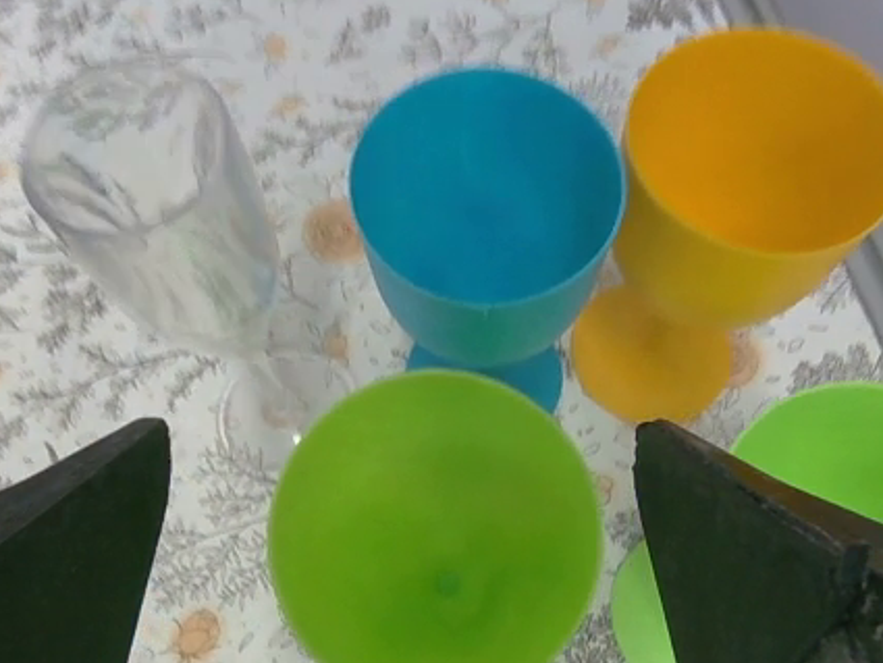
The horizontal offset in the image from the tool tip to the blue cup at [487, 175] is 0.030 m right.
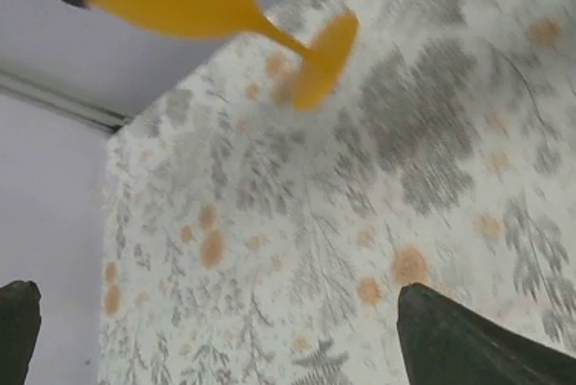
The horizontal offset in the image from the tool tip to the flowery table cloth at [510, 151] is 0.196 m right.
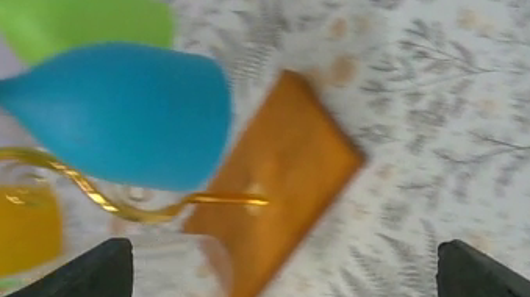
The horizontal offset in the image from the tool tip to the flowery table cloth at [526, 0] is 0.161 m right.
